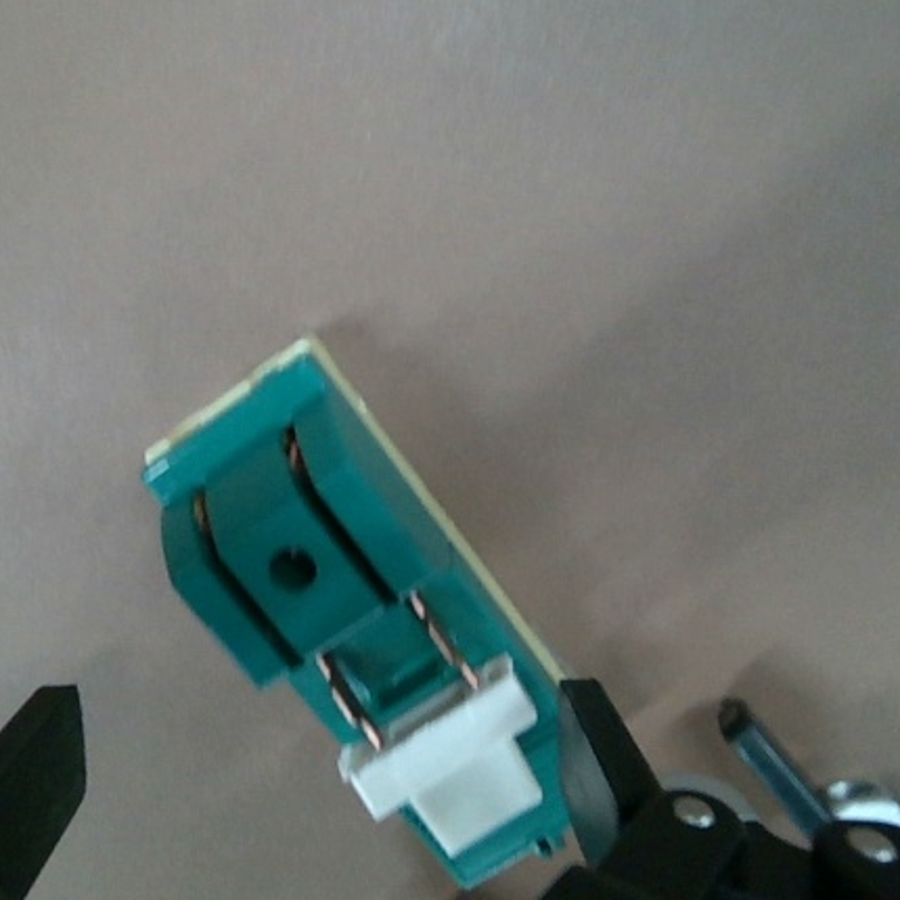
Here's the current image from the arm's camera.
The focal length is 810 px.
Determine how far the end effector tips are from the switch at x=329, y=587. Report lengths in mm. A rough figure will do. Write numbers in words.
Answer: Thirty-two millimetres
